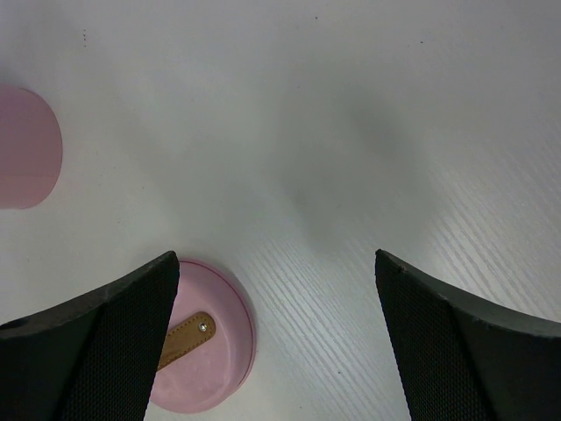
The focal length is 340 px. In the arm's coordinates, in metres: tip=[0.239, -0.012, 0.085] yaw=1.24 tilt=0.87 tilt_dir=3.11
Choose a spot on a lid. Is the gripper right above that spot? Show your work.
Lid: at (215, 346)
Where the gripper would land: (314, 238)
Gap right in the picture ≈ -0.060 m
Gap up in the picture ≈ -0.070 m
Picture right, in the arm's axes = (cos(yaw), sin(yaw)) = (cos(1.24), sin(1.24)) = (0.325, 0.946)
Picture up, in the arm's axes = (-sin(yaw), cos(yaw)) = (-0.946, 0.325)
Move = gap right * picture right + gap up * picture up = -0.060 * (0.325, 0.946) + (-0.070) * (-0.946, 0.325) = (0.047, -0.080) m
Target = tip + move = (0.239, -0.012) + (0.047, -0.080) = (0.286, -0.092) m
Distance to move = sqrt(0.047^2 + (-0.080)^2) = 0.093 m
Lined up (within 0.02 m)? 0.093 >= 0.02, so no
